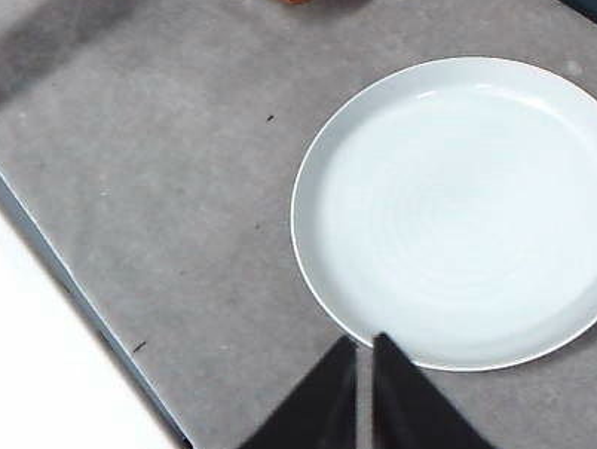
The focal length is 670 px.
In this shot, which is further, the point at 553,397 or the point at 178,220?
the point at 178,220

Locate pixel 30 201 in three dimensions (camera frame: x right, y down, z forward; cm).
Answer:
(-17.1, -1.5, 45.0)

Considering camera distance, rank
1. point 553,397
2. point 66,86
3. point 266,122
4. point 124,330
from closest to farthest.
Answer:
point 553,397 → point 124,330 → point 266,122 → point 66,86

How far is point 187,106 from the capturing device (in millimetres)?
451

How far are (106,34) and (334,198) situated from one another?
0.776 ft

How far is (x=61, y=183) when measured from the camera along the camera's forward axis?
449 millimetres

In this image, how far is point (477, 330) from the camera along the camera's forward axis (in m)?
0.330

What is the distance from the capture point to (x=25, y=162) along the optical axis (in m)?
0.466

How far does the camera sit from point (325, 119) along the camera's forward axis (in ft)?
1.368

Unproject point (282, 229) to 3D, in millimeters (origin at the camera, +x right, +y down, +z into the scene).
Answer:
(-9, 3, 390)

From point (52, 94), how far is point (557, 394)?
1.263 feet

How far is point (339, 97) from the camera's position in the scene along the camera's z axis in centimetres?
42.1

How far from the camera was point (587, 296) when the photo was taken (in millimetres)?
318

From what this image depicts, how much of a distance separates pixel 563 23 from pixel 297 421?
38.1 cm

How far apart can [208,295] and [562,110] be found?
22.4 cm

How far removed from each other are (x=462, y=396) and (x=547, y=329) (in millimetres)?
52

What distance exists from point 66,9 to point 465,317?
15.23 inches

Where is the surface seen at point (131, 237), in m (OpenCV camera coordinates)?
(-0.100, 0.007, 0.417)

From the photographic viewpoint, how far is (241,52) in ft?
1.508

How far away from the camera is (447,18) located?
426 mm

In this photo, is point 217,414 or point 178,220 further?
point 178,220

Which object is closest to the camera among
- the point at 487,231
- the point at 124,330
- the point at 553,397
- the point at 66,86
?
the point at 553,397

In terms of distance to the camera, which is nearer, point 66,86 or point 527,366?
point 527,366
